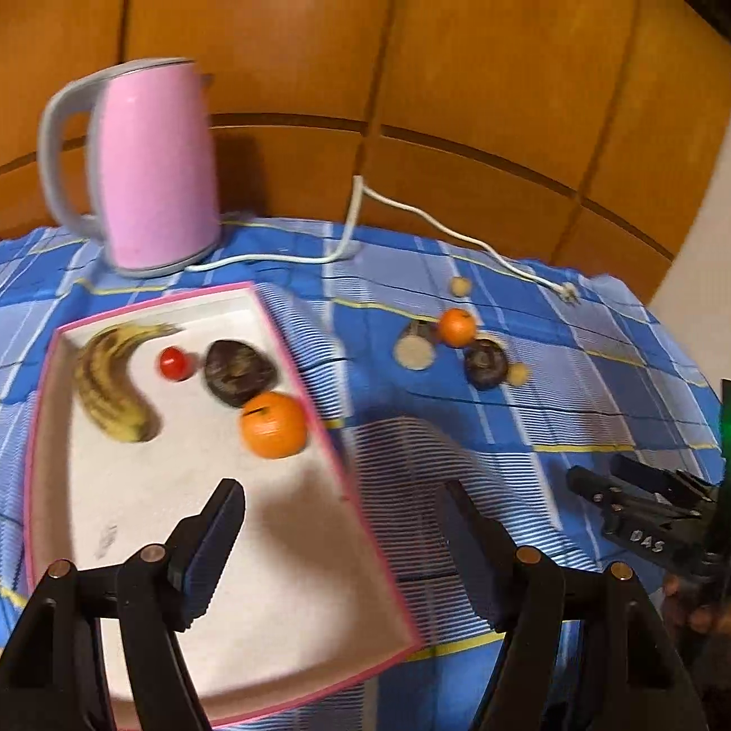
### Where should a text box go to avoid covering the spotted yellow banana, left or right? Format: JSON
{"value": "right"}

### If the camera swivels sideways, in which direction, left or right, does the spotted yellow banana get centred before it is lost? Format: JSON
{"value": "left"}

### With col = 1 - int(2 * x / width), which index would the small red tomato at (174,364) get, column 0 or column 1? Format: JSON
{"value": "column 1"}

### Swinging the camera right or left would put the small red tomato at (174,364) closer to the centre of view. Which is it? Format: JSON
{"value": "left"}

